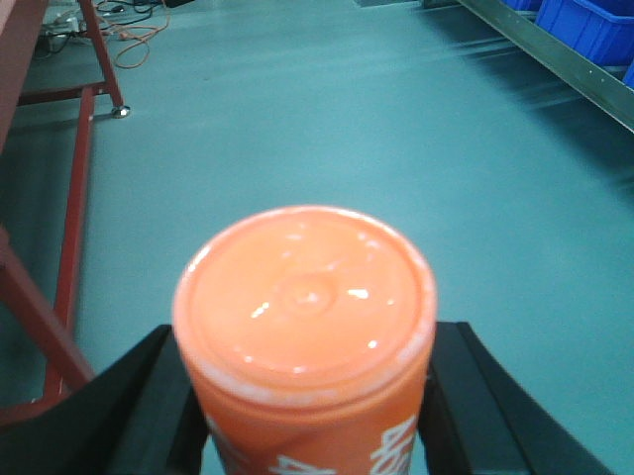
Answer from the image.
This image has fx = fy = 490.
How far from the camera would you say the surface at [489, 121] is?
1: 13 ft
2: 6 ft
2
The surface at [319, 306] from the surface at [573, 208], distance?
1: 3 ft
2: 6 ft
2
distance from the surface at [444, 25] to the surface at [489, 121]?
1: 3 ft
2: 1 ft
1
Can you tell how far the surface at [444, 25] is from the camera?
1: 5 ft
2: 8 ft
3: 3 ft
2
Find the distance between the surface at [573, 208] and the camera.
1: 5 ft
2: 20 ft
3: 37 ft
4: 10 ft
1
